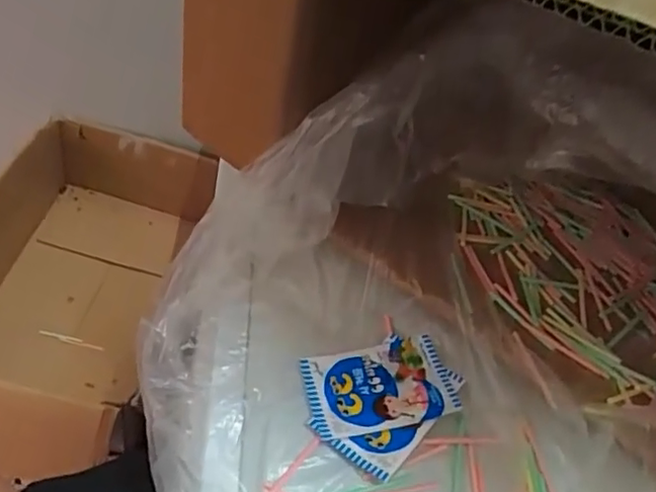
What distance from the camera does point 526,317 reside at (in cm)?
46.0

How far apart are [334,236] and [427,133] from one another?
0.119 meters

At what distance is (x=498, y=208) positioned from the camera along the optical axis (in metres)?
0.549

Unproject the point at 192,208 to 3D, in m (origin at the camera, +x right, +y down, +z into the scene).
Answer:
(-0.225, -0.063, 0.996)

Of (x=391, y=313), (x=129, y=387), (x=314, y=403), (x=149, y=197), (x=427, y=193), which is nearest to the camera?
(x=314, y=403)

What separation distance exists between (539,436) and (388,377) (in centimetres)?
11.1

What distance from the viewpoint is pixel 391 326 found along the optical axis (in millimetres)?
469

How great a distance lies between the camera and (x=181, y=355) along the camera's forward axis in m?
0.429

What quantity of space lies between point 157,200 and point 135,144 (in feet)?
0.380

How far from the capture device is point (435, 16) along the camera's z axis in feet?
1.334

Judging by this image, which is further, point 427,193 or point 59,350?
point 59,350

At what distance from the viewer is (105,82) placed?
0.819m

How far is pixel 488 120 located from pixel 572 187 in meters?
0.140

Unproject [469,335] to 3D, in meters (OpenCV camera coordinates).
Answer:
(0.106, 0.067, 0.447)

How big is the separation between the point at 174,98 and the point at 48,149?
21.1 centimetres

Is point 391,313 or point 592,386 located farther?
point 391,313

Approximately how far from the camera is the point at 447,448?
40.9 cm

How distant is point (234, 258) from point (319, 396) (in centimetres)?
12.6

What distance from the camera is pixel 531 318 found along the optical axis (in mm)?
461

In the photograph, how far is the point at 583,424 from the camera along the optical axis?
16.26 inches

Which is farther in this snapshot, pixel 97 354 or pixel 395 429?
pixel 97 354

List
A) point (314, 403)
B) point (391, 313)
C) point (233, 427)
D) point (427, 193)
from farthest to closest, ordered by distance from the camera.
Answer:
point (427, 193) → point (391, 313) → point (314, 403) → point (233, 427)

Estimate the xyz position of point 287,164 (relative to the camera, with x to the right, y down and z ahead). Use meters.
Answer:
(-0.030, -0.059, 0.433)
